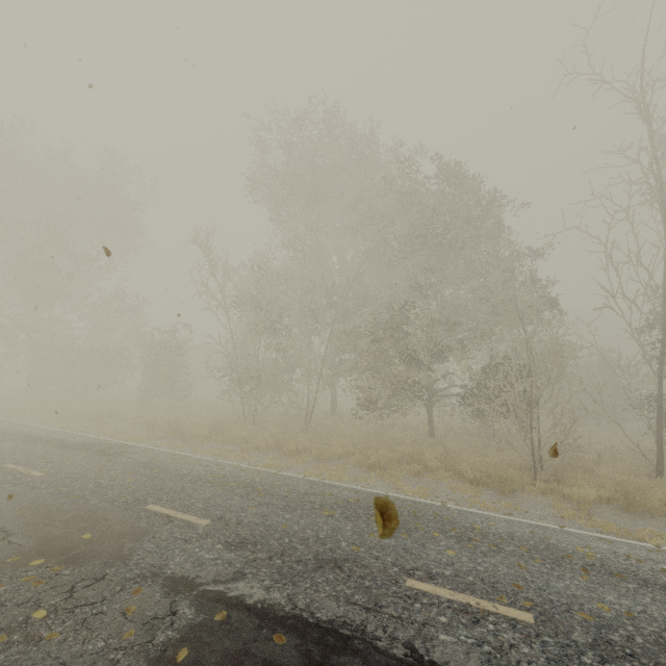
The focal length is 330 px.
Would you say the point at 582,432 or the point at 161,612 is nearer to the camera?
the point at 161,612

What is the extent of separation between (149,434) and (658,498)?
17084 mm

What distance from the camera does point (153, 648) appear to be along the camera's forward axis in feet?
10.9

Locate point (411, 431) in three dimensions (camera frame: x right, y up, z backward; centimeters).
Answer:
(396, -496, -1678)

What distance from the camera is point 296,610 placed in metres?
3.91

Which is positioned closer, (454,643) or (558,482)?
(454,643)

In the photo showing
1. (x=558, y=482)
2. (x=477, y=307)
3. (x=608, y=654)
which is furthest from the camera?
(x=477, y=307)

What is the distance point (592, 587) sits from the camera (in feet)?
15.4

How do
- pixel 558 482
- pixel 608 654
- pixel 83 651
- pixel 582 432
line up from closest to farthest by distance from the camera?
1. pixel 83 651
2. pixel 608 654
3. pixel 558 482
4. pixel 582 432

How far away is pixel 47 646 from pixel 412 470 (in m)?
8.74

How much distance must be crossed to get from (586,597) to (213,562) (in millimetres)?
5098

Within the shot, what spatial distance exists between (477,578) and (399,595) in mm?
1307

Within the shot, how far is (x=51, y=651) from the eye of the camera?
324cm

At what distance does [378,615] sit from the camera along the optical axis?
12.8 feet

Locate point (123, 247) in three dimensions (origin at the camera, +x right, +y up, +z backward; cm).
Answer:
(-1696, 694, -2694)

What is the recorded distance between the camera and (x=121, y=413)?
1834 centimetres

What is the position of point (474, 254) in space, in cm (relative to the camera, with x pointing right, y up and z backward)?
(635, 354, -1500)

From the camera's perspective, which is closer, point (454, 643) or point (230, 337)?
point (454, 643)

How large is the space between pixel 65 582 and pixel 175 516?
1950 mm

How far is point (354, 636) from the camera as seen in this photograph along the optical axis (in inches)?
141

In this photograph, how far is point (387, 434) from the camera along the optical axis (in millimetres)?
16062

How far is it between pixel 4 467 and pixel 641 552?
45.1 ft

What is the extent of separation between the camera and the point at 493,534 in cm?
624
